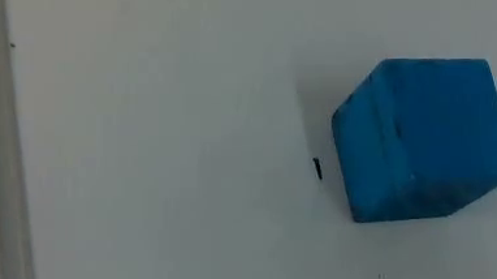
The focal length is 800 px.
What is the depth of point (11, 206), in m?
0.299
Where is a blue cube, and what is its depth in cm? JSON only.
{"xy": [426, 137], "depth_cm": 31.7}
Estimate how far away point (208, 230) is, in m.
0.325
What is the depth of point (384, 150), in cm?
32.2
